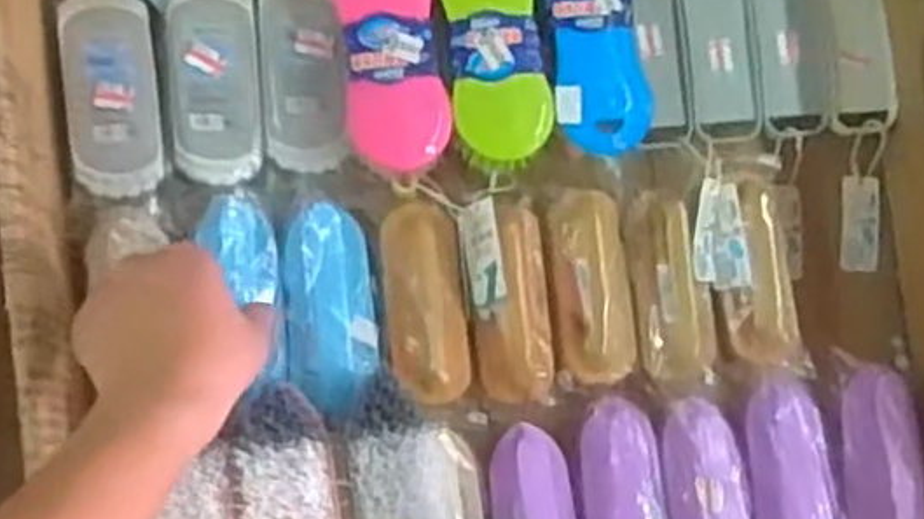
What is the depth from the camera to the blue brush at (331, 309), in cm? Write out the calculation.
Opposite edges: (320, 199), (339, 418)
Actual size across the line of sight ~ 13.9 cm
Size in pixels = sqrt((339 - 320)**2 + (418 - 199)**2) = 220 px
Focal length ~ 1080 px
Depth = focal length * actual size / size in pixels = 1080 * 13.9 / 220 = 68.2 cm
